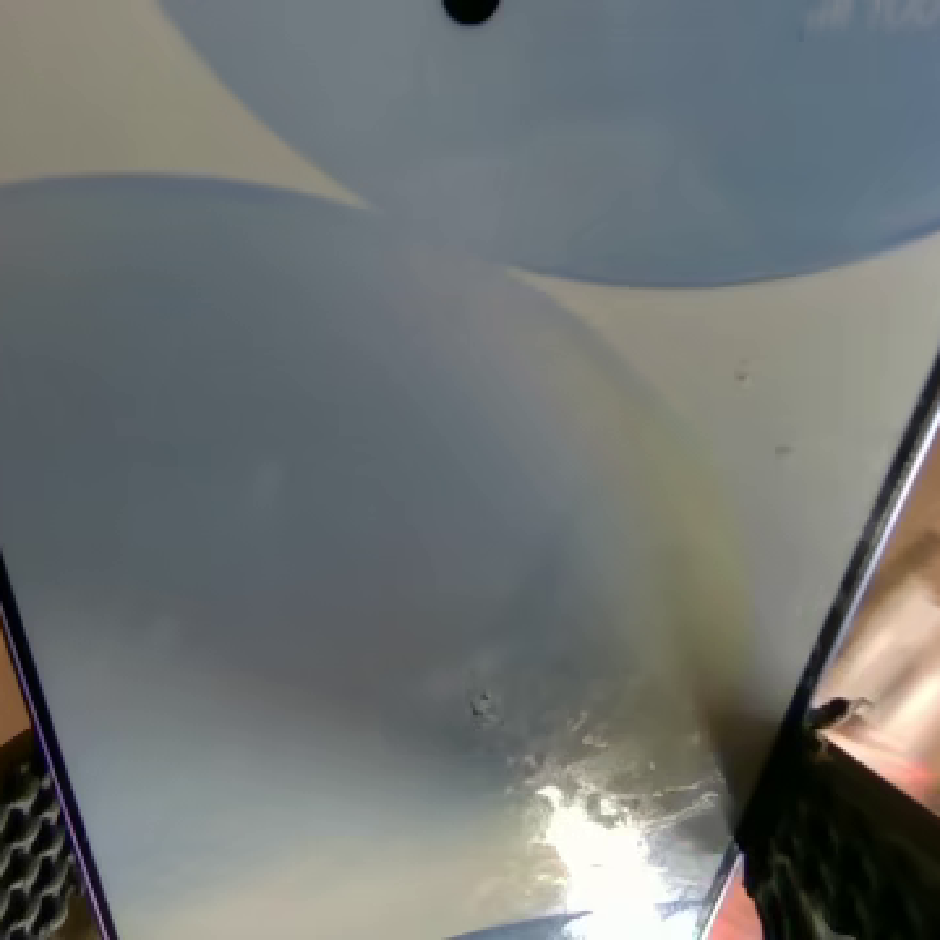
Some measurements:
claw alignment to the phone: Right by 0.6 cm; up by 5.6 cm.
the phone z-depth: 6.2 cm.
